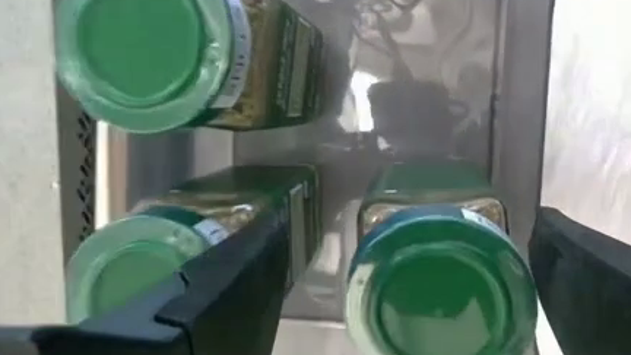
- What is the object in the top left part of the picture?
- It is a jar with a green lid.
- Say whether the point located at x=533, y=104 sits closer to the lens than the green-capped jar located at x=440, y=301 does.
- No
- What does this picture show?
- It shows three green-capped jars on a shiny grey surface, with dark gripper fingers reaching in from the bottom of the view.
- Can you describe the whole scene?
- Three jars with green lids and brownish-green sides are on a shiny, reflective grey surface, two on the left and one at the lower right. Two black gripper fingers are on either side of the jar at the lower right. Pale surfaces can be seen along the left and right edges.
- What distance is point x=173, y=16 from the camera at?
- 0.102 metres
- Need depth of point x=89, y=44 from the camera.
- 0.105 metres
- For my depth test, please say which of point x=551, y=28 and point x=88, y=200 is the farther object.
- Point x=88, y=200
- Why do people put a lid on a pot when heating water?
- A lid keeps heat in, so the water boils faster.
